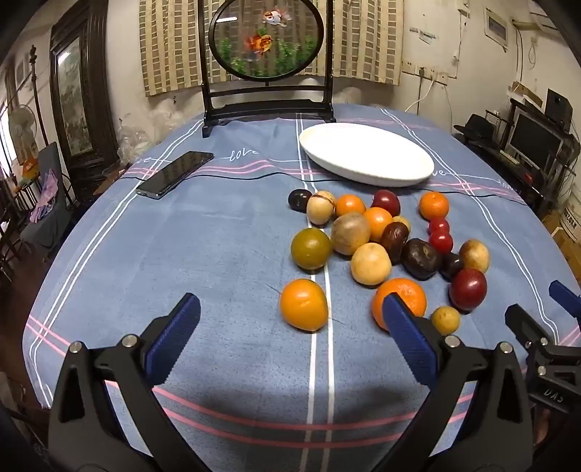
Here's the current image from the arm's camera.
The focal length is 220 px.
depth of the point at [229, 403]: 11.7 cm
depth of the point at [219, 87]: 101.0 cm
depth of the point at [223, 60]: 44.8 cm
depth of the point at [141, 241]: 24.2 cm
